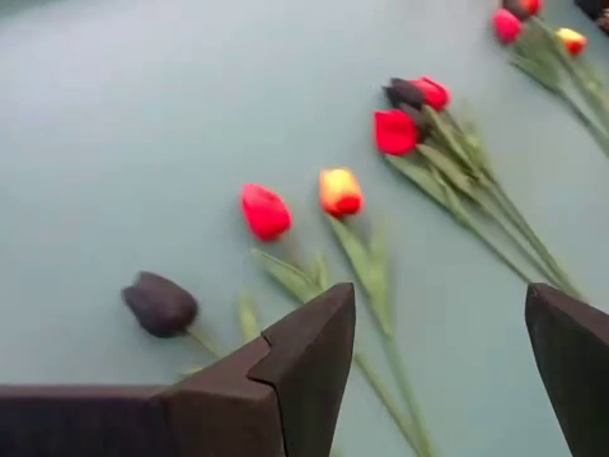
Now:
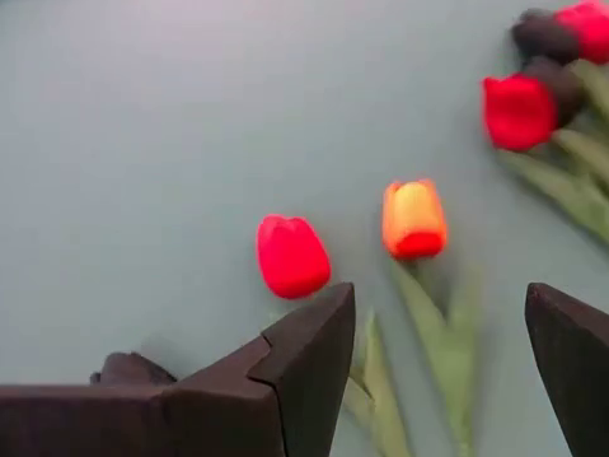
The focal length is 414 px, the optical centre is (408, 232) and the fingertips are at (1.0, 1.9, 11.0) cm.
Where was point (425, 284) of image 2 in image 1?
[352, 229]
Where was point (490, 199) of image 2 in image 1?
[381, 183]
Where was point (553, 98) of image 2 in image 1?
[415, 126]
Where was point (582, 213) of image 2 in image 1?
[435, 192]
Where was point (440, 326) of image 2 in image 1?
[365, 251]
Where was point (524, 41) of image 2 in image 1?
[394, 95]
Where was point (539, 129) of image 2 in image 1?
[408, 143]
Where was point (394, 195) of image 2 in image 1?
[328, 175]
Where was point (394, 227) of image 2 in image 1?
[330, 194]
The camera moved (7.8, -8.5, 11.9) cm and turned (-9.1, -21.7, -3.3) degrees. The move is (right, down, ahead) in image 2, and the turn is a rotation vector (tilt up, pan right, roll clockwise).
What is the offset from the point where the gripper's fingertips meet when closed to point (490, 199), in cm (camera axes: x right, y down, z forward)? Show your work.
In image 1: (381, 183)
Lens distortion: small
Without the rotation = (381, 183) rotated by (9.1, 21.7, 3.3) degrees = (550, 113)
Parallax in y = 113 − 199 = -86 px
Pixels from centre = 113 − 232 = -119 px
Depth = (focal length × move down − pixels from centre × move ahead) ÷ parallax = (414 × (-8.5) − (-119) × 11.9) ÷ (-86) = (-3519 − (-1416.1)) ÷ (-86) = -2102.9 ÷ (-86) = 24.5 cm
Right of the camera = (x − centre x) × depth ÷ focal length = (490 − 408) × 24.5 ÷ 414 = 4.9 cm
Down from the camera = (y − centre y) × depth ÷ focal length = (199 − 232) × 24.5 ÷ 414 = -2.0 cm
Offset = (right, down, depth) − fingertips = (4.9, -2.0, 24.5) − (1.0, 1.9, 11.0) = (3.9, -3.9, 13.5) cm
If I closed now, would that point be between the fingertips? no
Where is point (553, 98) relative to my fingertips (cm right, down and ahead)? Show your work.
In image 1: (415, 126)
Lens distortion: small
Without the rotation = (415, 126) rotated by (9.1, 21.7, 3.3) degrees = (596, 44)
Parallax in y = 44 − 98 = -54 px
Pixels from centre = 44 − 232 = -188 px
Depth = (focal length × move down − pixels from centre × move ahead) ÷ parallax = (414 × (-8.5) − (-188) × 11.9) ÷ (-54) = (-3519 − (-2237.2)) ÷ (-54) = -1281.8 ÷ (-54) = 23.7 cm
Right of the camera = (x − centre x) × depth ÷ focal length = (553 − 408) × 23.7 ÷ 414 = 8.3 cm
Down from the camera = (y − centre y) × depth ÷ focal length = (98 − 232) × 23.7 ÷ 414 = -7.7 cm
Offset = (right, down, depth) − fingertips = (8.3, -7.7, 23.7) − (1.0, 1.9, 11.0) = (7.3, -9.6, 12.7) cm
If I closed now, would that point be between the fingertips? no
